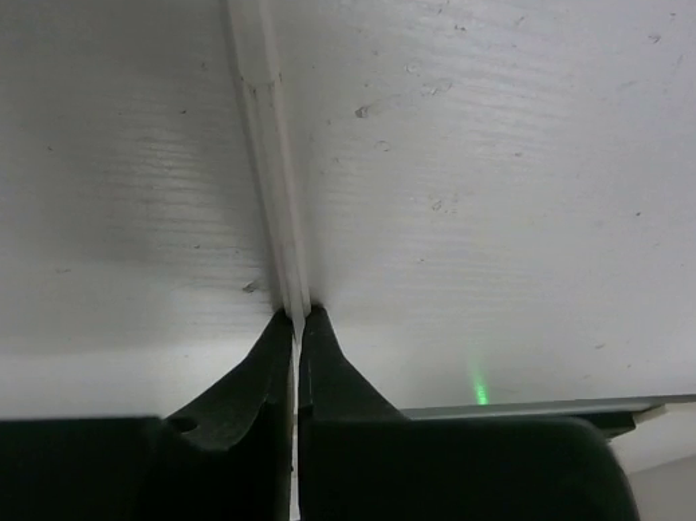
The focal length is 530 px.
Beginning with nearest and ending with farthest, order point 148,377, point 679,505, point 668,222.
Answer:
1. point 668,222
2. point 148,377
3. point 679,505

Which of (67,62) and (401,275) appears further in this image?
(401,275)

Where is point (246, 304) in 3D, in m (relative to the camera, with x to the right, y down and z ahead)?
(-0.027, 0.012, 0.139)

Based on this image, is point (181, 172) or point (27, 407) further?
point (27, 407)

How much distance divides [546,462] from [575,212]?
0.102 metres

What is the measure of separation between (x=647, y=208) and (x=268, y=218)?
88 mm

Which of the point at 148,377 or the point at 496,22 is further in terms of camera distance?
the point at 148,377

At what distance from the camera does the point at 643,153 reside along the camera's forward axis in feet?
0.354

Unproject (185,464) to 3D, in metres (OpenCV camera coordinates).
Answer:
(-0.012, 0.016, 0.040)

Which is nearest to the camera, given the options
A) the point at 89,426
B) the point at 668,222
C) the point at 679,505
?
the point at 89,426

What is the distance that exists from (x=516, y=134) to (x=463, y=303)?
2.78 inches

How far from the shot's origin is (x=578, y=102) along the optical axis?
0.092m

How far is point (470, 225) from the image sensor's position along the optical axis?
4.78 inches

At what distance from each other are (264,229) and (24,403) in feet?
0.422

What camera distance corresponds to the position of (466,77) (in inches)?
3.28

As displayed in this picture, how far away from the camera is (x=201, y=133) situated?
8.5 cm

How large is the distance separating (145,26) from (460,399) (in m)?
0.222

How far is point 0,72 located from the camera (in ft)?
0.227

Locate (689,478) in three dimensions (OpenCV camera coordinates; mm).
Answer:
(324, 207, 518)

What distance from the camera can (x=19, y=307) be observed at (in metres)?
0.123

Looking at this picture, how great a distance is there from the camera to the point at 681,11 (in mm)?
79

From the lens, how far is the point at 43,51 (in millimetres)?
68

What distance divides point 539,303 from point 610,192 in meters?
0.056
